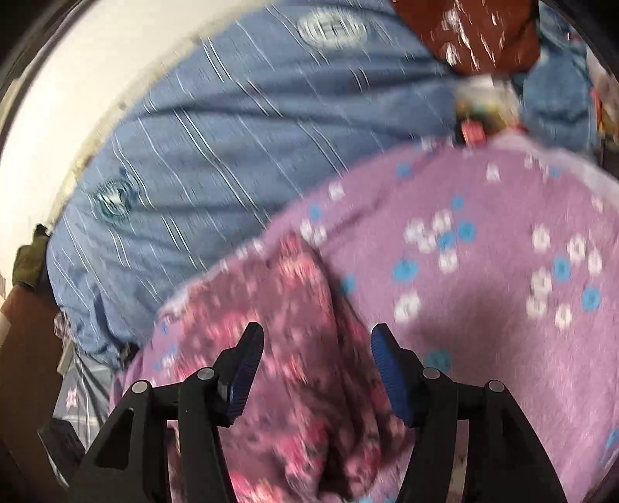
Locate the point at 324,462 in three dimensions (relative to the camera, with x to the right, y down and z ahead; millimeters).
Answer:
(6, 115, 103)

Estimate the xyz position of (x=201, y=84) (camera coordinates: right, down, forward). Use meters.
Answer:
(-0.193, -0.311, 0.286)

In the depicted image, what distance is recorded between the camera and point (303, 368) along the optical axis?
154 mm

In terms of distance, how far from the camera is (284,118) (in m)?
0.32

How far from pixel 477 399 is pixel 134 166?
0.53m

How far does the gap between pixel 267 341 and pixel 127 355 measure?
0.51m

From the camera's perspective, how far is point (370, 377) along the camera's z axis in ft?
0.51

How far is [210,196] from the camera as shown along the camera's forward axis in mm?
356

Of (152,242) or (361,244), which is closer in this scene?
(361,244)

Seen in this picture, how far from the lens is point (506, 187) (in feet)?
0.64

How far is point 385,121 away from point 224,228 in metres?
0.33

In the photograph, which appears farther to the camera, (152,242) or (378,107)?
(152,242)

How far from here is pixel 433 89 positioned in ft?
1.02

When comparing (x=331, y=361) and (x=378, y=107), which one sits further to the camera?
(x=378, y=107)

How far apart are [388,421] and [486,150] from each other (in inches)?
14.51

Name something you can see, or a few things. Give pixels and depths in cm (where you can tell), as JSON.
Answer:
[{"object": "sheet", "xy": [483, 271], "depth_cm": 16.5}, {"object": "dark red patterned cloth", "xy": [476, 35]}, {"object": "blanket", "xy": [231, 135], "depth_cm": 32.7}, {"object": "garment", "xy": [293, 367], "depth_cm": 15.9}]

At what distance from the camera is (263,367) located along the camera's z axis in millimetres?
175

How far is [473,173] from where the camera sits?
24.0 centimetres
